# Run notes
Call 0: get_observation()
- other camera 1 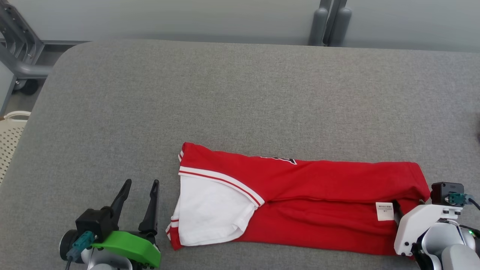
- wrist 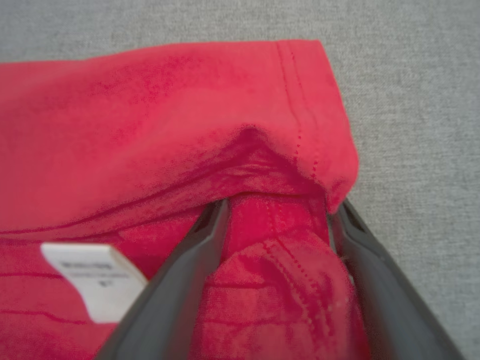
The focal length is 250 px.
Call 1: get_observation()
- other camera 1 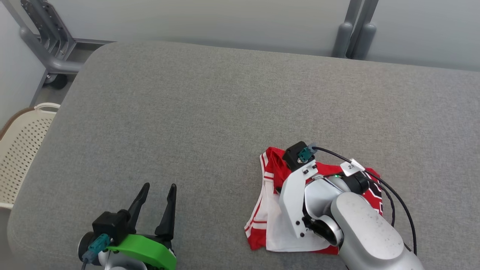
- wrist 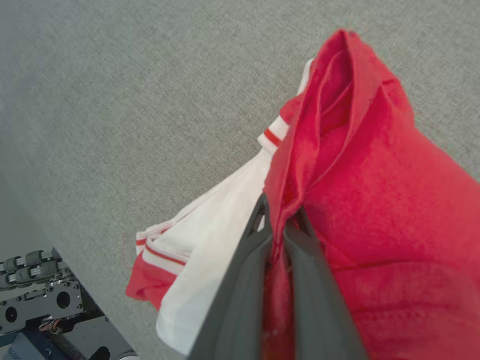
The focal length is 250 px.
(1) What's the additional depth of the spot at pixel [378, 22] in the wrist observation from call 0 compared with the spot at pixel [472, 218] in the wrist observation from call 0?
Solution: 2.4 cm.
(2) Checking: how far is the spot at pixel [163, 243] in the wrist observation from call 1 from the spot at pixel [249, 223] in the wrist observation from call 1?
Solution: 5.4 cm.
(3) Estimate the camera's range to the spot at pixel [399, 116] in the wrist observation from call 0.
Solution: 10.2 cm.
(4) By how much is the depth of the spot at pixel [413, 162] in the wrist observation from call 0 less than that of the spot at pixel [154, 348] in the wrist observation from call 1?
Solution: 6.1 cm.
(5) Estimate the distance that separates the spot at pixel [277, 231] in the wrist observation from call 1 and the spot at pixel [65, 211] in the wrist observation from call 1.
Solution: 17.3 cm.
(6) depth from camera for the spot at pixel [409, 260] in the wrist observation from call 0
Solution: 9.0 cm.
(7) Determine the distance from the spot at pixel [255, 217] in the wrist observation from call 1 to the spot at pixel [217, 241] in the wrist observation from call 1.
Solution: 3.3 cm.
